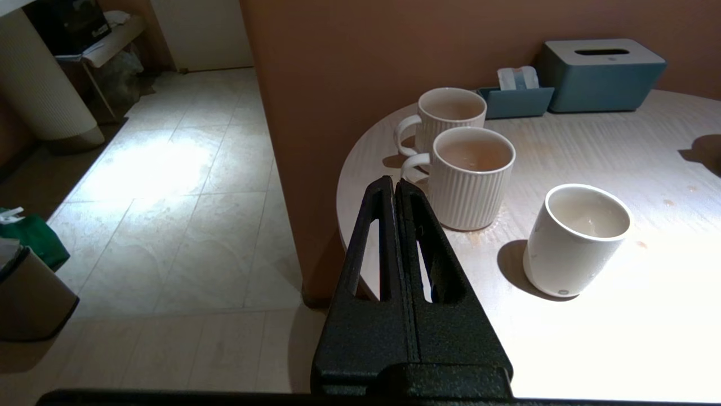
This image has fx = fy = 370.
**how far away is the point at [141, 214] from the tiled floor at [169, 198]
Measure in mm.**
131mm

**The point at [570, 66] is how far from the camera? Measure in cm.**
60.3cm

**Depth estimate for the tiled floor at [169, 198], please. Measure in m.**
1.606m

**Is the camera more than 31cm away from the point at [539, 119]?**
yes

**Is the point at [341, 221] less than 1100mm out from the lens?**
yes

